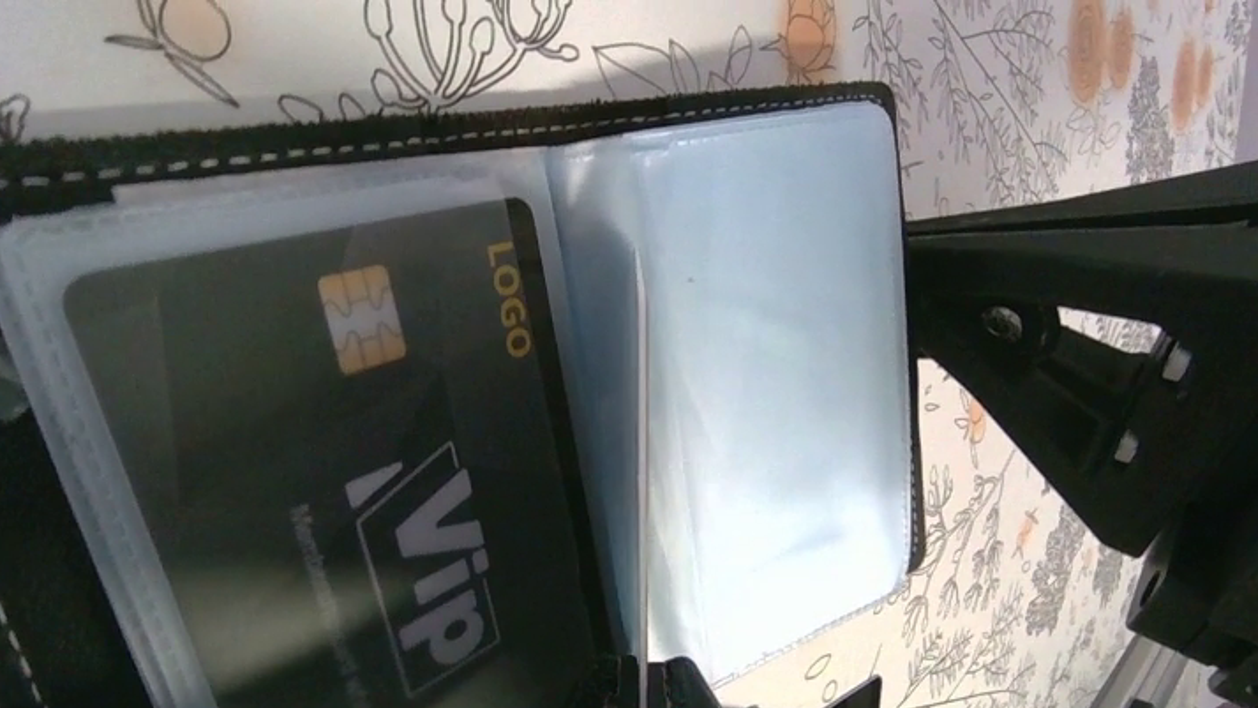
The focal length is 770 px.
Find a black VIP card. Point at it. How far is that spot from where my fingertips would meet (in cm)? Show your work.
Where the fingertips would meet: at (644, 698), depth ≈ 9.5 cm
Black VIP card: at (321, 366), depth ≈ 8.7 cm
Forward = object depth - fingertip depth = 8.7 - 9.5 = -0.8 cm
Right of the fingertips ≈ -3.7 cm
Down from the fingertips ≈ -4.1 cm
Straight-line distance = √(forward² + right² + down²) = √((-0.8)² + (-3.7)² + (-4.1)²) = 5.6 cm
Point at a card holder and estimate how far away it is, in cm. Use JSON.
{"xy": [581, 184], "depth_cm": 10.7}
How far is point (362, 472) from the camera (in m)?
0.092
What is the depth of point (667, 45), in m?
0.126
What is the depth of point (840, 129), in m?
0.129
